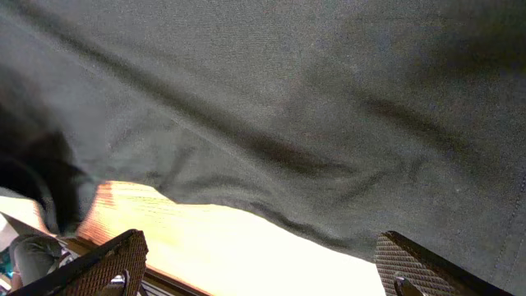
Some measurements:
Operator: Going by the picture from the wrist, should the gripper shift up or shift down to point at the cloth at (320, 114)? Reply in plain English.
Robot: Up, in its own frame.
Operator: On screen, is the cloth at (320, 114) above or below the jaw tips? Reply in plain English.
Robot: The cloth at (320, 114) appears above the jaw tips in the image.
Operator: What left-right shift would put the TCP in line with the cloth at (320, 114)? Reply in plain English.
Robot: It comes to 3.5 cm to the right.
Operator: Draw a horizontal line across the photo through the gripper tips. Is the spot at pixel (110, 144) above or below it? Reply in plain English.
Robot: The spot at pixel (110, 144) appears above the gripper tips in the photo.
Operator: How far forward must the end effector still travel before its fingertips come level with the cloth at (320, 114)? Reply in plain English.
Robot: 7.8 cm ahead.
